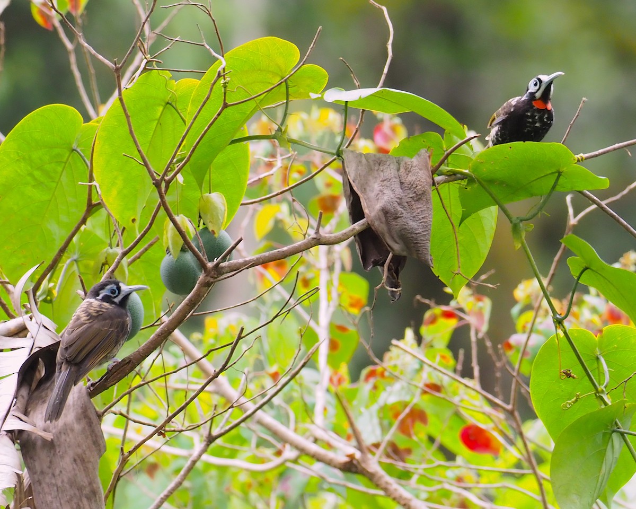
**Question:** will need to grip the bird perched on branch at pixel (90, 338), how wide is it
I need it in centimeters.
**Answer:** 6.5 centimeters.

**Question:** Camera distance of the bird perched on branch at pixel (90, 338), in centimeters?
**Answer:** 125.3 centimeters.

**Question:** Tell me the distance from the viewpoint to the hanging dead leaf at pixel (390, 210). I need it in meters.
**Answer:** 1.088 meters.

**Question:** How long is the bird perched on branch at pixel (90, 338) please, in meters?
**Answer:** 0.185 meters.

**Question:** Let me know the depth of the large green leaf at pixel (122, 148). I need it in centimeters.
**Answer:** 120.4 centimeters.

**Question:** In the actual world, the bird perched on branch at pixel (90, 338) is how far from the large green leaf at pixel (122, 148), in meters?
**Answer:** 0.229 meters.

